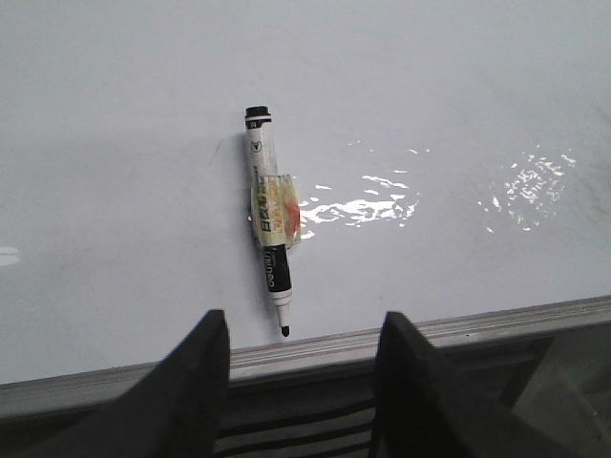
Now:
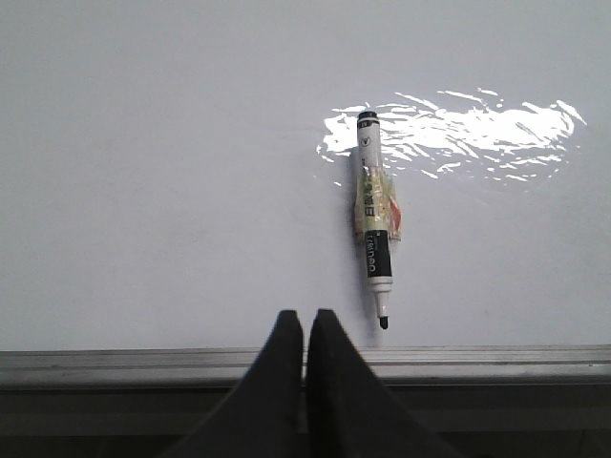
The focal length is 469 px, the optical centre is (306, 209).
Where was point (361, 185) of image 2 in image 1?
[255, 196]
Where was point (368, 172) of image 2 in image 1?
[261, 182]
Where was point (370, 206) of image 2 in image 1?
[266, 221]
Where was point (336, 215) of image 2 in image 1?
[233, 216]
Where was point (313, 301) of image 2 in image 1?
hidden
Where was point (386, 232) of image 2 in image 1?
[283, 245]
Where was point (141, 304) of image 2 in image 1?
[34, 335]
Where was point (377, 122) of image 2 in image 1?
[268, 120]
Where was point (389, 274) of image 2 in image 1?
[288, 287]
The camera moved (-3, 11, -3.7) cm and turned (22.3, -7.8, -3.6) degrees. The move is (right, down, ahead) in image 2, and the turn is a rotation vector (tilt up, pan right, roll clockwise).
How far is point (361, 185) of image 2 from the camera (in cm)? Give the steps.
In image 1: (255, 196)
Lens distortion: small
Without the rotation = (255, 196) rotated by (-22.3, 7.8, 3.6) degrees = (313, 385)
Shift in y = 385 − 185 = 200 px
Pixels from centre = 385 − 209 = 176 px
Depth = (focal length × move down − pixels from centre × move ahead) ÷ shift = (469 × 11 − 176 × (-3.7)) ÷ 200 = (5159 − (-651.2)) ÷ 200 = 5810.2 ÷ 200 = 29.1 cm
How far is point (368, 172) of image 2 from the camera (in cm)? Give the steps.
In image 1: (261, 182)
Lens distortion: small
Without the rotation = (261, 182) rotated by (-22.3, 7.8, 3.6) degrees = (321, 370)
Shift in y = 370 − 172 = 198 px
Pixels from centre = 370 − 209 = 161 px
Depth = (focal length × move down − pixels from centre × move ahead) ÷ shift = (469 × 11 − 161 × (-3.7)) ÷ 198 = (5159 − (-595.7)) ÷ 198 = 5754.7 ÷ 198 = 29.1 cm
